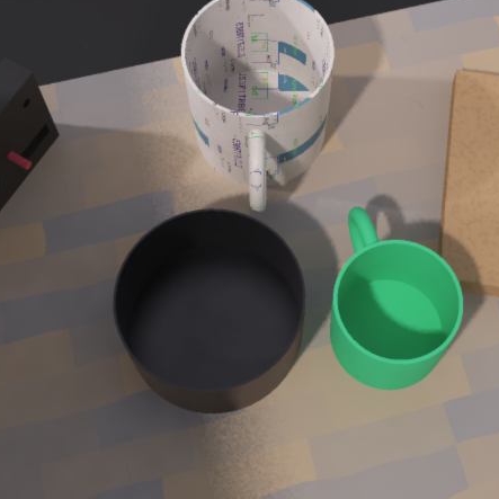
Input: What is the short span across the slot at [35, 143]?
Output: Approx. 0.012 metres.
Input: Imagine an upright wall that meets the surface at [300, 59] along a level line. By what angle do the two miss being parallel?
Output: Approx. 1 degree.
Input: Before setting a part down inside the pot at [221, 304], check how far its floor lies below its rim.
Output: Approx. 0.057 metres.
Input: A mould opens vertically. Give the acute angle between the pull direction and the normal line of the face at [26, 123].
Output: Approx. 90 degrees.
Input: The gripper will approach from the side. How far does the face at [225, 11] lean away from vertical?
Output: Approx. 0 degrees.
